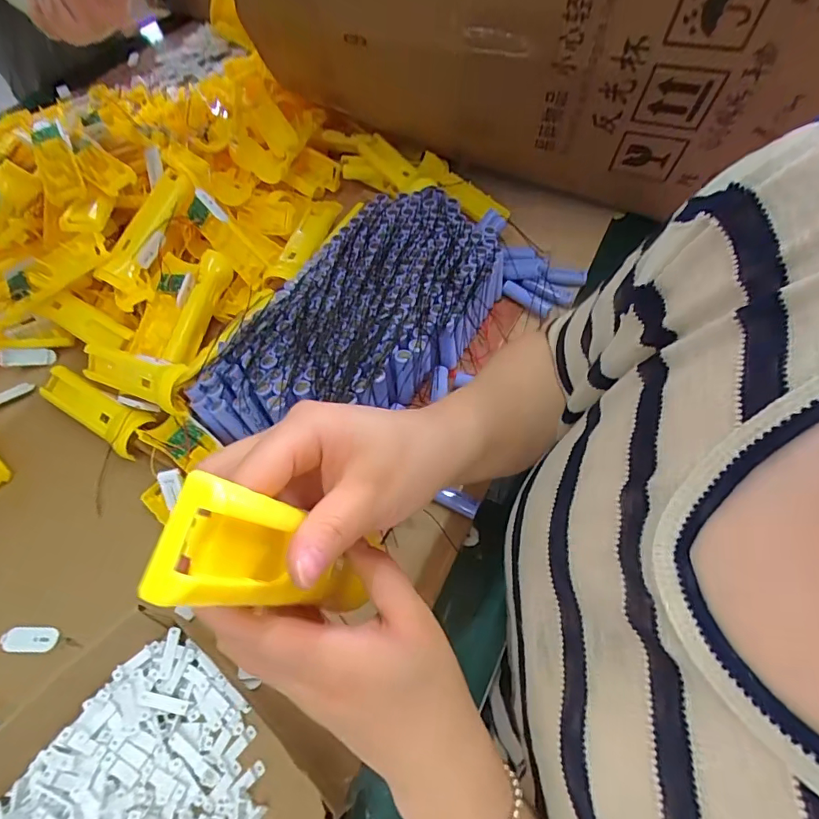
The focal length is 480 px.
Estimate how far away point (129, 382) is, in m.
0.494
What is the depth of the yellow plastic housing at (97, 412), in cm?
53.2
